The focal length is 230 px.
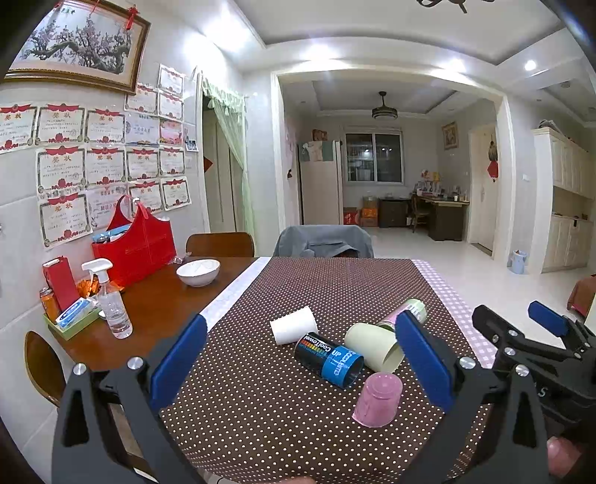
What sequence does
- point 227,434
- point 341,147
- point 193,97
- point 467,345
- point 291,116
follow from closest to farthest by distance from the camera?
point 227,434
point 467,345
point 193,97
point 291,116
point 341,147

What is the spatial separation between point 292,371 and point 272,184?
2.41m

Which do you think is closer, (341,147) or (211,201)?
(211,201)

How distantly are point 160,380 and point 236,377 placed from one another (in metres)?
0.37

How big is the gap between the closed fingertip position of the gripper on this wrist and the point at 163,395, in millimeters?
88

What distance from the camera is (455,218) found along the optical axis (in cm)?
341.6

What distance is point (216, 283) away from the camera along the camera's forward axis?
79.8cm

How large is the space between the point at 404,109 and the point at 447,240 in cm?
288.0

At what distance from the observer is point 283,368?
397 mm

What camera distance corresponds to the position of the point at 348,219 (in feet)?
16.01

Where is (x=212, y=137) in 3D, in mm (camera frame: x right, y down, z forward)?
(-1014, -1314, 2299)

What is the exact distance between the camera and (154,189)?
1.15 meters

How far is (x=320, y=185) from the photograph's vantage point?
3976 millimetres

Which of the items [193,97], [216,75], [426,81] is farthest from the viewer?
[426,81]

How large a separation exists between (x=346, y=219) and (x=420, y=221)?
160.2cm

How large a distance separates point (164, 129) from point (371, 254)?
149.9 centimetres

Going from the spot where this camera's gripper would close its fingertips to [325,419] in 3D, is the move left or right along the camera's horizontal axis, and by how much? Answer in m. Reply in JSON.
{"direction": "right", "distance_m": 0.039}

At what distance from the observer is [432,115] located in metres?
3.63

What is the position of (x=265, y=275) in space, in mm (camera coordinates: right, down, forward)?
(-127, 93, 837)

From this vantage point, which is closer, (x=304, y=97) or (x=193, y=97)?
(x=193, y=97)

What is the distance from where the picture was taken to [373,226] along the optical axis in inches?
190.63

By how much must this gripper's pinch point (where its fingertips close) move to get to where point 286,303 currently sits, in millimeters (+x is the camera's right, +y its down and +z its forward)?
(-38, 117, 511)

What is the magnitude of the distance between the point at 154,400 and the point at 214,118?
2818 mm

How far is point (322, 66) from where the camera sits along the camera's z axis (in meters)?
2.05

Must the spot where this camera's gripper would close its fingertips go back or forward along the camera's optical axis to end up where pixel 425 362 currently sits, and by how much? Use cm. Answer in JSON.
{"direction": "back", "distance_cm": 5.3}

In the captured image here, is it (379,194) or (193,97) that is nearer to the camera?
(193,97)

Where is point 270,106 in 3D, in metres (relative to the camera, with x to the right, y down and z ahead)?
(-0.346, -1.712, 2.321)
